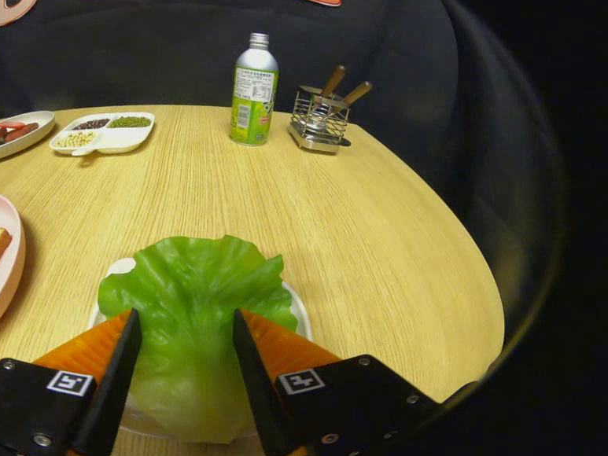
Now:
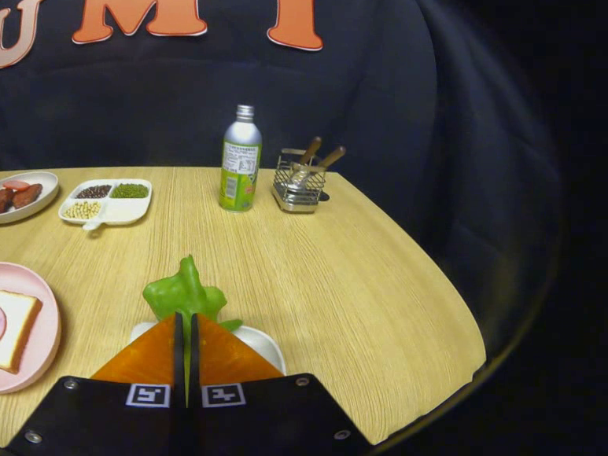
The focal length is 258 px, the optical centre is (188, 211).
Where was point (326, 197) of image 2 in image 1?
[347, 143]
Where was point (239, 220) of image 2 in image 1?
[252, 153]
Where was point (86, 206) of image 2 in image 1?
[81, 136]
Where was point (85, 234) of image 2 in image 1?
[75, 164]
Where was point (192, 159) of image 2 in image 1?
[201, 99]
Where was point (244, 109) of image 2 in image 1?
[258, 37]
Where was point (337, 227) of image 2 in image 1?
[362, 172]
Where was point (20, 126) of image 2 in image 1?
[22, 76]
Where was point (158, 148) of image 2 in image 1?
[165, 90]
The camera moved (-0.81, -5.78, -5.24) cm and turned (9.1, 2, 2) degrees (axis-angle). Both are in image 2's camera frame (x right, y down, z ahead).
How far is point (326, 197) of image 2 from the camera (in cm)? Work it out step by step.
Match in image 1: (347, 143)
Lens distortion: too large to triangulate
Depth ≈ 50.4 cm
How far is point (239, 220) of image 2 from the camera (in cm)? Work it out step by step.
Match in image 1: (252, 153)
Lens distortion: too large to triangulate
Depth ≈ 44.0 cm
